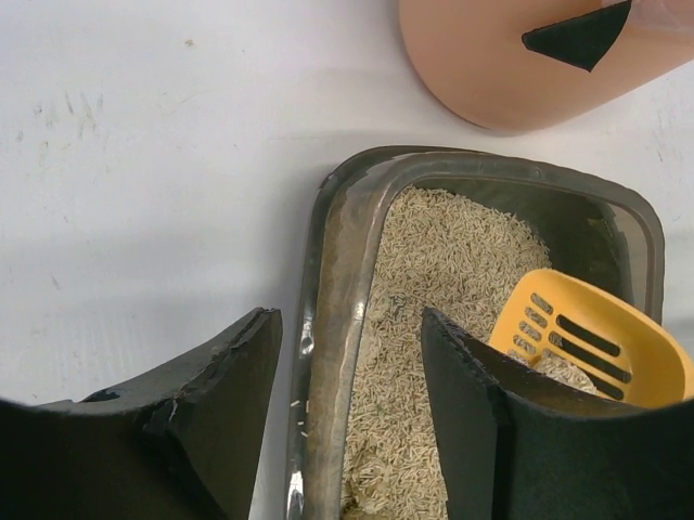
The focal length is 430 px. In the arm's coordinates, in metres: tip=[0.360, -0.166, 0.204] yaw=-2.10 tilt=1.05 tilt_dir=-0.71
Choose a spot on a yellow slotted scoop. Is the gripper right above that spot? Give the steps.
Yellow slotted scoop: at (634, 363)
Spot straight below the gripper: (295, 320)
Error right in the image ≈ 0.176 m
Error up in the image ≈ -0.023 m
Image right, in the arm's axes = (cos(yaw), sin(yaw)) = (cos(-2.10), sin(-2.10)) = (-0.505, -0.863)
Image up, in the arm's axes = (-sin(yaw), cos(yaw)) = (0.863, -0.505)
Move = error right * image right + error up * image up = 0.176 * (-0.505, -0.863) + (-0.023) * (0.863, -0.505) = (-0.109, -0.140) m
Target = tip + move = (0.360, -0.166) + (-0.109, -0.140) = (0.251, -0.306) m
Length of the move = sqrt((-0.109)^2 + (-0.140)^2) = 0.177 m
Lined up (within 0.02 m)? 0.177 >= 0.02, so no
